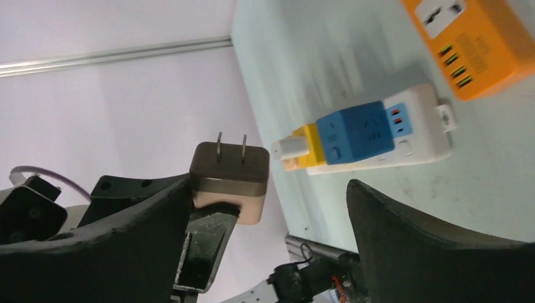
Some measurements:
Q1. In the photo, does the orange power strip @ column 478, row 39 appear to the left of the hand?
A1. No.

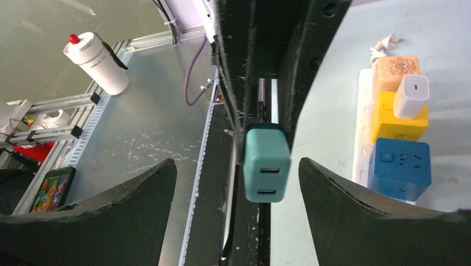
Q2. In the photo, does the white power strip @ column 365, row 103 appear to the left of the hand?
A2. No.

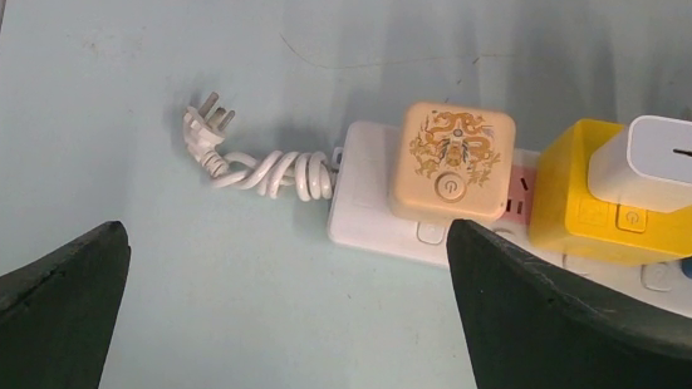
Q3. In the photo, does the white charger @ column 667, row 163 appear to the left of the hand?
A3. No.

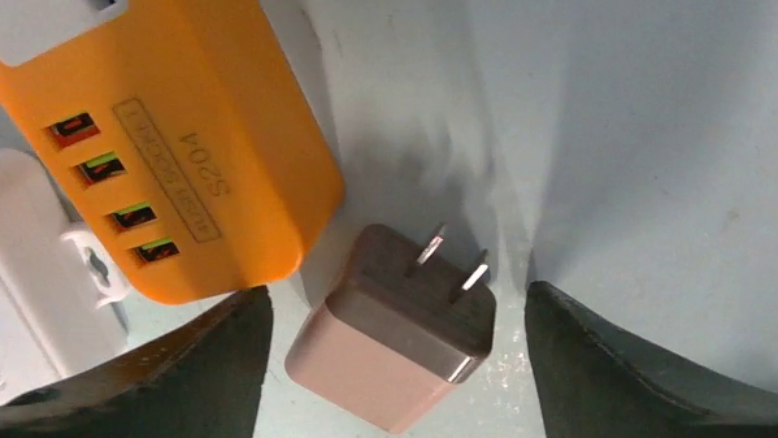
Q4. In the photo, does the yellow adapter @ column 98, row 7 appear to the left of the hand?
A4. Yes.

